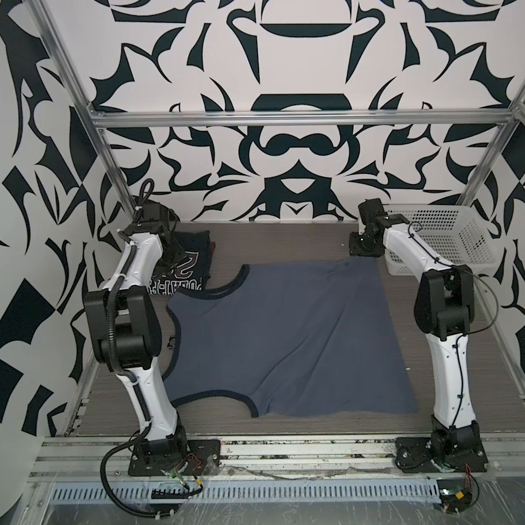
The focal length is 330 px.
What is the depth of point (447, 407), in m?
0.652
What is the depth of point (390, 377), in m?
0.870
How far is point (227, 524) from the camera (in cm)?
67.8
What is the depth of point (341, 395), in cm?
83.0
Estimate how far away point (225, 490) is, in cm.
71.3
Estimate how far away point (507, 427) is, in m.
0.800
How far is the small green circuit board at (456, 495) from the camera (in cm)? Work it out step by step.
Physical size ~ 7.2 cm
Opposite edges: (439, 495), (473, 495)
Size in pixels = 473 - 439 = 34 px
Distance = focal length * physical size / size in pixels = 330 * 7.2 / 34 = 69.9 cm
